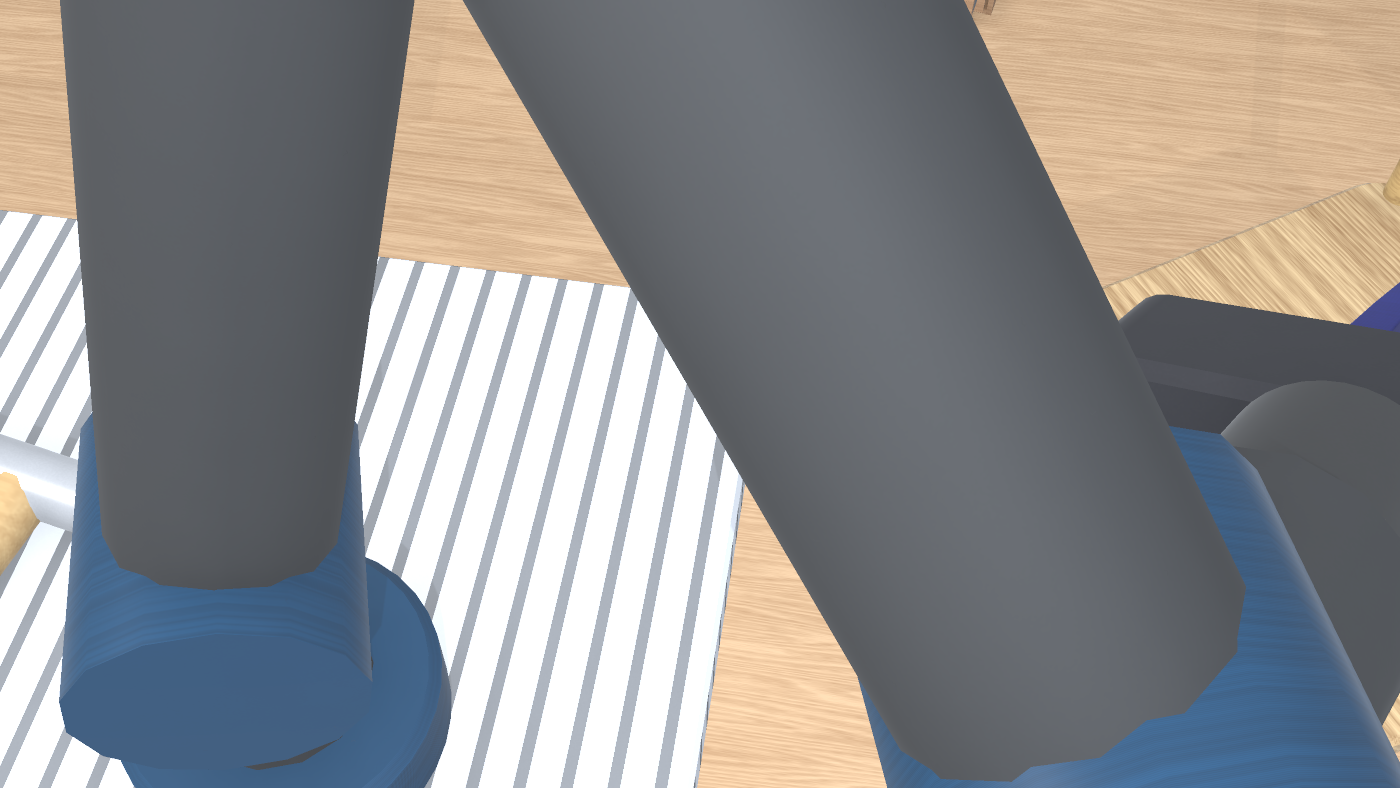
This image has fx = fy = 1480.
### Work out how far pixel (67,188) is from pixel (375,770). Report lengths in millimeters.
approx. 1697 millimeters

### Work out how far pixel (589,169) is from pixel (113,745). Report lengths in millimeters.
approx. 296 millimeters

### Work out how far pixel (1253,559) is from pixel (383,641). Report lengths in millimeters.
approx. 342 millimeters

### How far back from the lens is pixel (589,169)? Report lengths in millimeters.
approx. 211 millimeters

